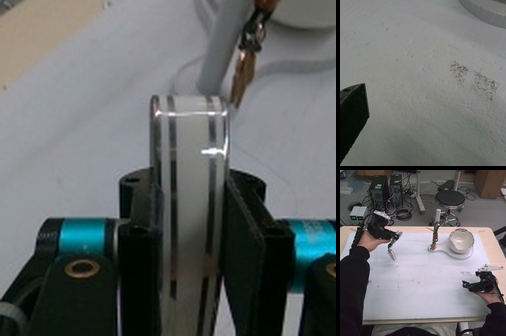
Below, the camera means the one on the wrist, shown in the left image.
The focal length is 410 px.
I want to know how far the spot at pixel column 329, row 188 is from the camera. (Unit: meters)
0.315 meters
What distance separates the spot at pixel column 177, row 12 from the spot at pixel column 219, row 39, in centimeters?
13.6 centimeters
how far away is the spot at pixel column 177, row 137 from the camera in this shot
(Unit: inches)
3.4 inches
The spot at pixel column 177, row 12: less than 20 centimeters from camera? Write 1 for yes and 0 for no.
0
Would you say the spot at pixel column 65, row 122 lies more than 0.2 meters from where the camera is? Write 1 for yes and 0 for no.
1
